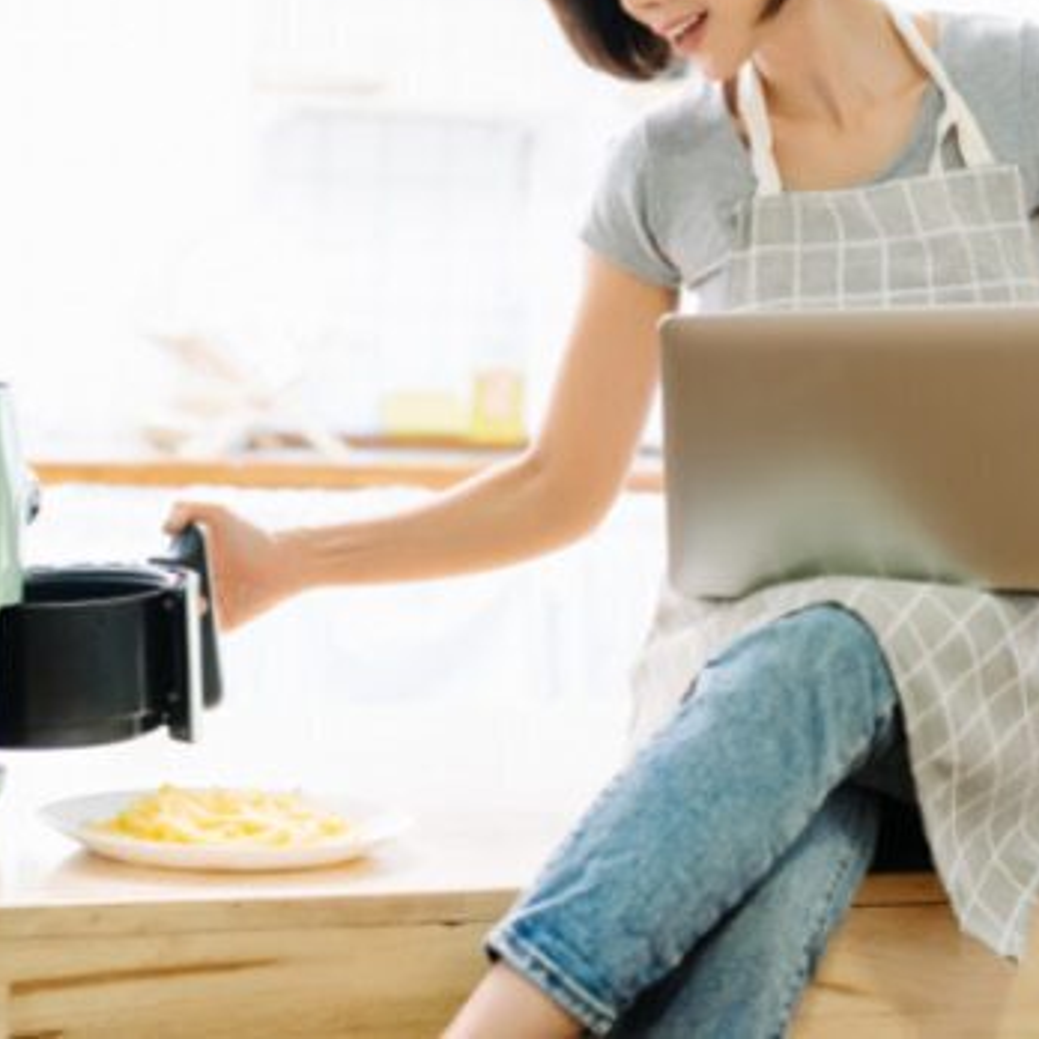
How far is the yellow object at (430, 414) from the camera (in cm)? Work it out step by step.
Edges: (380, 414), (469, 414)
Real size ≈ 16.3 cm
Size in the image = 469 − 380 = 89 px
Focal length ≈ 2200 px
Depth = focal length × real size / size in the image = 2200 × 16.3 / 89 = 402.9 cm
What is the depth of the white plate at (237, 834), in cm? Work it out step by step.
Edges: (45, 820), (388, 837)
Real size ≈ 19.2 cm
Size in the image = √((388 − 45)² + (837 − 820)²) = 343 px
Depth = focal length × real size / size in the image = 2200 × 19.2 / 343 = 123.1 cm
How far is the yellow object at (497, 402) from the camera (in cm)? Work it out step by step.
Edges: (499, 366), (499, 446)
Real size ≈ 14.5 cm
Size in the image = 446 − 366 = 80 px
Depth = focal length × real size / size in the image = 2200 × 14.5 / 80 = 398.8 cm
